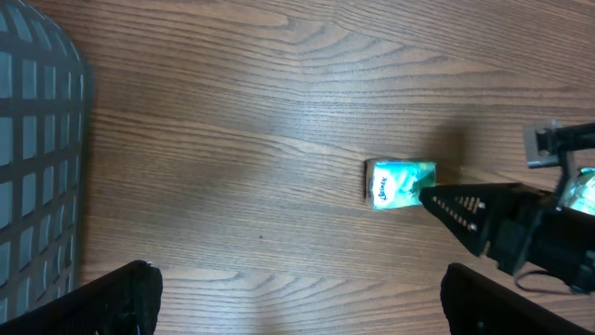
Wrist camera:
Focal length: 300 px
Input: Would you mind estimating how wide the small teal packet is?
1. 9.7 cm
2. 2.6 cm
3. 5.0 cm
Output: 3. 5.0 cm
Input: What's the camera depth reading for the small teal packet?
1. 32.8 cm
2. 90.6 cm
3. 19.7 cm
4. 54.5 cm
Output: 1. 32.8 cm
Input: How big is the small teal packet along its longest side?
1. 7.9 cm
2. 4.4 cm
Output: 1. 7.9 cm
